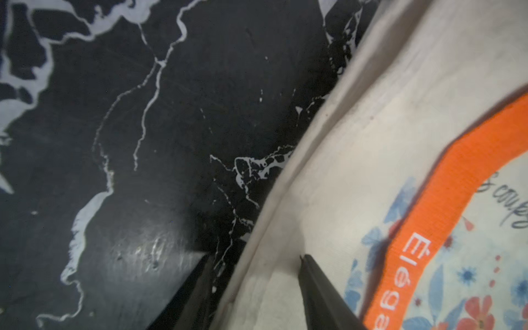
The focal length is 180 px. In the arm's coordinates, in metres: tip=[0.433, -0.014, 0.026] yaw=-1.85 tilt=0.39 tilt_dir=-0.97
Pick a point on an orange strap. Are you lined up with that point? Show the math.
Orange strap: pixel (431, 218)
Spot straight below the gripper: (258, 265)
Error right in the image ≈ 0.106 m
Error up in the image ≈ 0.014 m
Image right, in the arm's axes = (cos(yaw), sin(yaw)) = (cos(-1.85), sin(-1.85)) = (-0.276, -0.961)
Image up, in the arm's axes = (-sin(yaw), cos(yaw)) = (0.961, -0.276)
Move = error right · image right + error up · image up = 0.106 · (-0.276, -0.961) + 0.014 · (0.961, -0.276) = (-0.016, -0.106) m
New position = tip + move = (0.433, -0.014) + (-0.016, -0.106) = (0.417, -0.120) m
Distance to move = √((-0.016)² + (-0.106)²) = 0.107 m
Lined up (within 0.02 m)? 0.107 ≥ 0.02, so no
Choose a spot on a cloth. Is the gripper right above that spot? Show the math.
Cloth: pixel (439, 66)
Spot straight below the gripper: (258, 265)
Error right in the image ≈ 0.081 m
Error up in the image ≈ 0.090 m
Image right, in the arm's axes = (cos(yaw), sin(yaw)) = (cos(-1.85), sin(-1.85)) = (-0.276, -0.961)
Image up, in the arm's axes = (-sin(yaw), cos(yaw)) = (0.961, -0.276)
Move = error right · image right + error up · image up = 0.081 · (-0.276, -0.961) + 0.090 · (0.961, -0.276) = (0.064, -0.103) m
New position = tip + move = (0.433, -0.014) + (0.064, -0.103) = (0.497, -0.117) m
Distance to move = √(0.064² + (-0.103)²) = 0.121 m
Lined up (within 0.02 m)? 0.121 ≥ 0.02, so no
